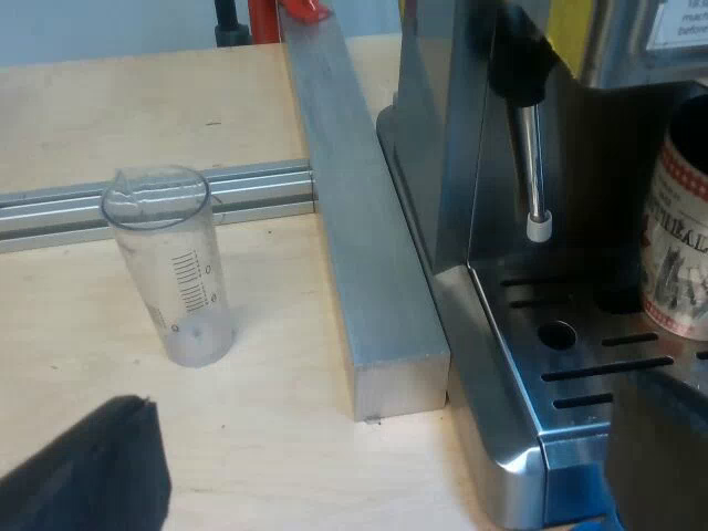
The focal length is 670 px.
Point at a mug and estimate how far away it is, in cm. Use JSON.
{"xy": [680, 260], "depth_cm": 29.8}
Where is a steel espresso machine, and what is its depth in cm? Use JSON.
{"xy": [443, 133], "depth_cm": 32.8}
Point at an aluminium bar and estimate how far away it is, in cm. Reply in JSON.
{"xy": [354, 221], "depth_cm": 40.2}
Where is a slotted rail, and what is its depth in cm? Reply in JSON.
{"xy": [66, 205], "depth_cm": 47.1}
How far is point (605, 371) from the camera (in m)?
0.320
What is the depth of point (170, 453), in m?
0.351
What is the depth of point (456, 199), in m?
0.350
